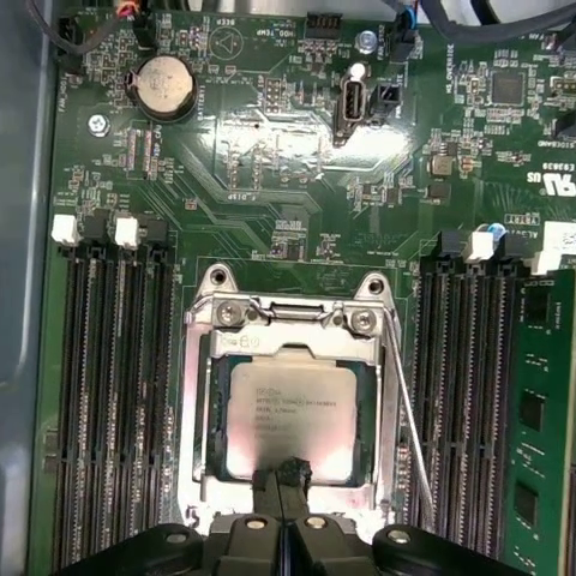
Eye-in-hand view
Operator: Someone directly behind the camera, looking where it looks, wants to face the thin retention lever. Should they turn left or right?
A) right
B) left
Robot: A
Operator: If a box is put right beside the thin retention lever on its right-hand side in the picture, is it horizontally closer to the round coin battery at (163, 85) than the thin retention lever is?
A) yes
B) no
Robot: B
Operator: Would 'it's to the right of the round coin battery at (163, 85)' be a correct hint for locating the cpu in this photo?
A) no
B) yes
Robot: B
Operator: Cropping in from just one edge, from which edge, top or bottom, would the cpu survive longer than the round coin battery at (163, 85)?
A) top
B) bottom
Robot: A
